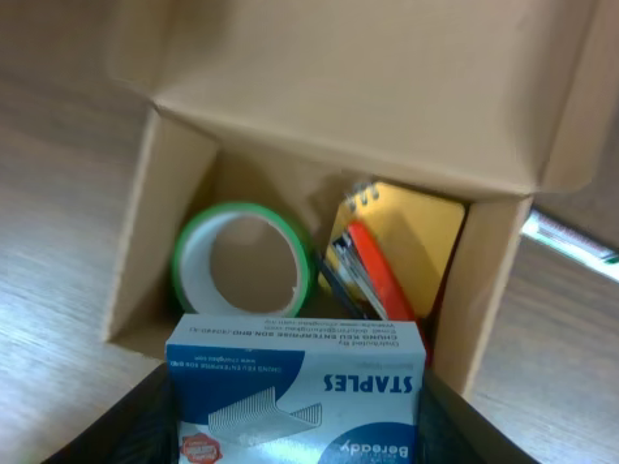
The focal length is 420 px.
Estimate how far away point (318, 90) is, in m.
0.204
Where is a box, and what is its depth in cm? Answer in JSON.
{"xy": [297, 387], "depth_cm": 8.1}
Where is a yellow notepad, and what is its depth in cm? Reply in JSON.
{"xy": [411, 218], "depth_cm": 28.1}
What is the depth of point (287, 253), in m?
0.311
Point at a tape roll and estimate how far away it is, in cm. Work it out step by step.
Pixel: (202, 300)
Opposite edges: (174, 258), (310, 261)
Size in the image = √((310 - 174)² + (261 - 258)²) = 136 px
Real size ≈ 8.8 cm
Distance = focal length · real size / size in the image = 420 · 8.8 / 136 = 27.2 cm
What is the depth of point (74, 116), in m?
0.335
